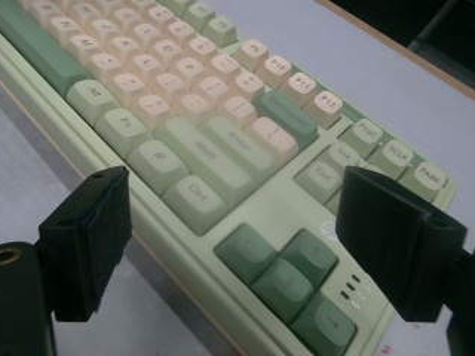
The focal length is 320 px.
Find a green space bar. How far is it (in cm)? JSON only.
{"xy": [42, 51], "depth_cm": 16.0}
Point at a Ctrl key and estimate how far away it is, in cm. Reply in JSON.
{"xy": [190, 198], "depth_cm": 12.9}
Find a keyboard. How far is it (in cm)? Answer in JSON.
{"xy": [155, 92], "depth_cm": 16.7}
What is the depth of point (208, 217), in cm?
12.7
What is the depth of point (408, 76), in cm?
33.5
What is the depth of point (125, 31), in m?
0.193
